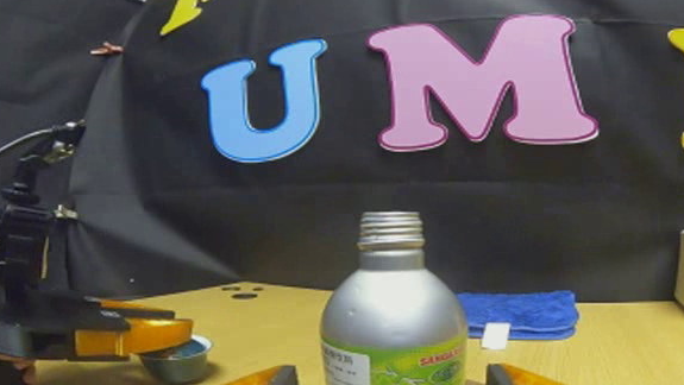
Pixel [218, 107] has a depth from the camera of 77.2 cm.
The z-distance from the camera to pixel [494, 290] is 57.8 cm.
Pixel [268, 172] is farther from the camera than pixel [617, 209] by 29.0 cm.
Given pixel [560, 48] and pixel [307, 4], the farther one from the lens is pixel [307, 4].
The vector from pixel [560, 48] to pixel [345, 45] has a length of 38.7 cm.
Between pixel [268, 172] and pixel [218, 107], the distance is 22.6 cm.
